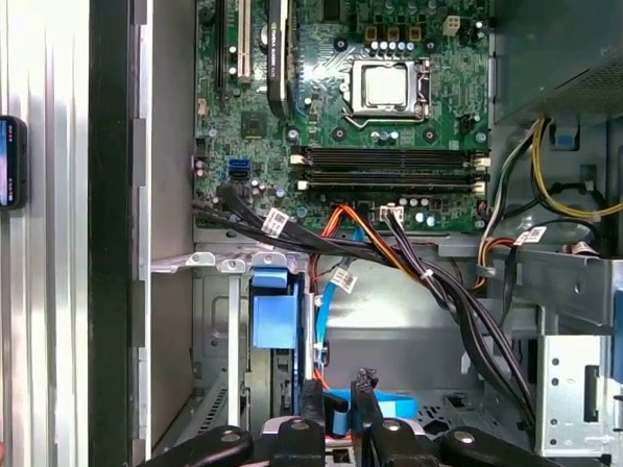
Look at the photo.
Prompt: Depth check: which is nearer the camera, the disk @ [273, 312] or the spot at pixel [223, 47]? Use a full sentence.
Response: Comparing the disk @ [273, 312] and the spot at pixel [223, 47], the smaller distance from the camera belongs to the disk @ [273, 312].

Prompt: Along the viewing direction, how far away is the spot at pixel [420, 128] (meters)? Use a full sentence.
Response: The estimated depth of the spot at pixel [420, 128] from the camera is 0.344 m.

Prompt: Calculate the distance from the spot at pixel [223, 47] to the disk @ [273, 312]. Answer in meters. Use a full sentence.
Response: The estimated distance from the disk @ [273, 312] to the spot at pixel [223, 47] is 0.240 m.

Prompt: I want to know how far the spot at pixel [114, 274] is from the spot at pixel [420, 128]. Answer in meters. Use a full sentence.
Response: Going straight from the spot at pixel [114, 274] to the spot at pixel [420, 128] covers 0.262 m.

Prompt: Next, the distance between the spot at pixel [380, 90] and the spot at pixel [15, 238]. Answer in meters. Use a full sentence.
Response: In the real scene, the spot at pixel [380, 90] and the spot at pixel [15, 238] are separated by 0.343 m, point to point.

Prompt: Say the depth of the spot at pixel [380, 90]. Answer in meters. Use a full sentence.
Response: Seen from the camera, the spot at pixel [380, 90] lies at a depth of 0.340 m.

